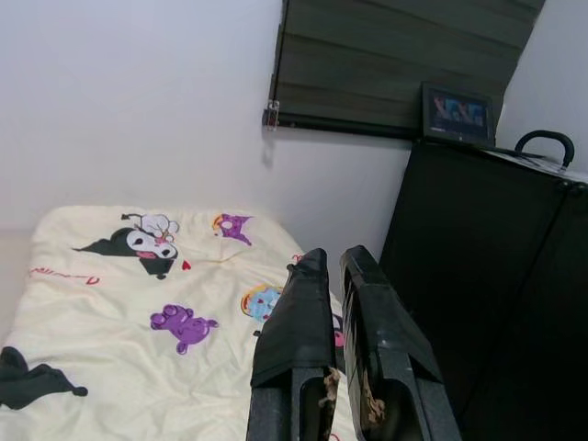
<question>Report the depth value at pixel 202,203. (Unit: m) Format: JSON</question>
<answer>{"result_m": 1.048}</answer>
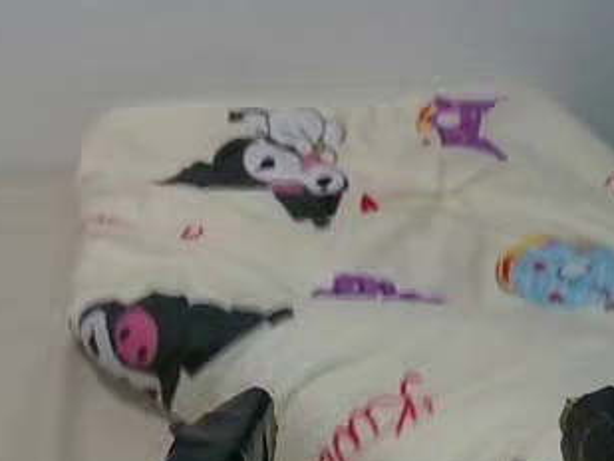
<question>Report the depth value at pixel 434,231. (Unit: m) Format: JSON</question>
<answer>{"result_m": 0.784}</answer>
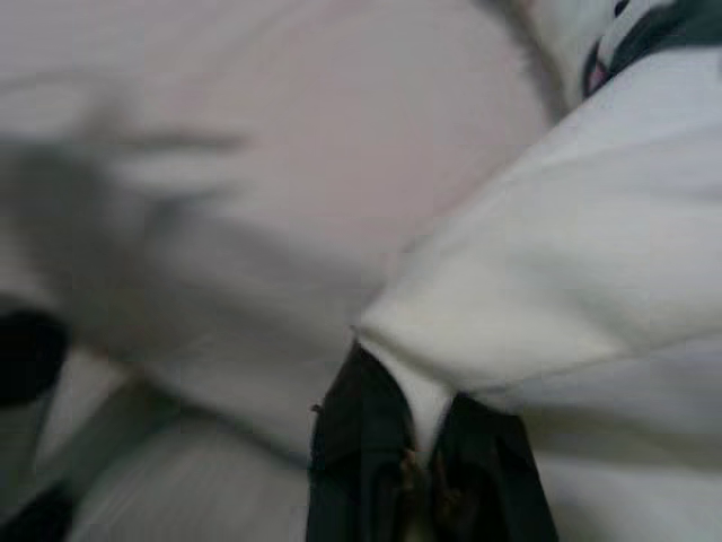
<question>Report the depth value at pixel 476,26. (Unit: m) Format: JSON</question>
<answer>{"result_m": 0.306}</answer>
